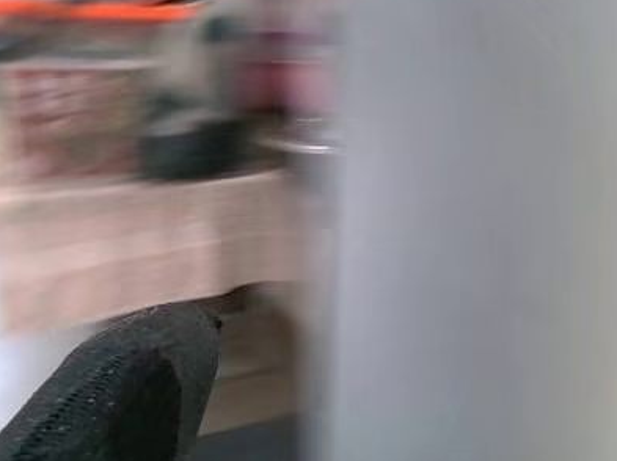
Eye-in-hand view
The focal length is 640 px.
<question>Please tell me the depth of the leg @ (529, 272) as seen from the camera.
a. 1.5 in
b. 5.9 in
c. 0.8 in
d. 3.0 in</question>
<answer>a</answer>
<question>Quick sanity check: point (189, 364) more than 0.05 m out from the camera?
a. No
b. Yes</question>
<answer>b</answer>
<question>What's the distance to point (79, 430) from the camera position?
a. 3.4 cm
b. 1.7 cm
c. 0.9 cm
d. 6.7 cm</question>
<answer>d</answer>
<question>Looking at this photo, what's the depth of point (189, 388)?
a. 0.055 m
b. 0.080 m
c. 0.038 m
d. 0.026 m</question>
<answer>b</answer>
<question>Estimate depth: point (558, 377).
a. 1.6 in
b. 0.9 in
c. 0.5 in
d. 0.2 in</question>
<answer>a</answer>
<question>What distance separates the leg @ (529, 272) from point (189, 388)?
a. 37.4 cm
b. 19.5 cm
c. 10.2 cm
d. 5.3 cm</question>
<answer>d</answer>
